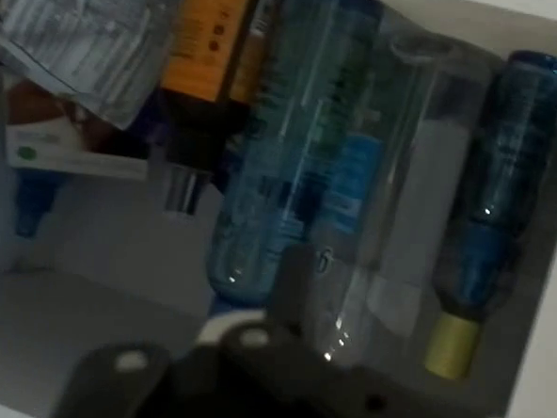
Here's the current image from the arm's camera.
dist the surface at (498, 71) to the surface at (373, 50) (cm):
6.7
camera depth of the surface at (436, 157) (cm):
35.3
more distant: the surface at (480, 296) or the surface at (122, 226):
surface at (122, 226)
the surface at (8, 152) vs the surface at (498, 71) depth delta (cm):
17.4
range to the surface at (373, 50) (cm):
34.5
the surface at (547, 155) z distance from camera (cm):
32.8
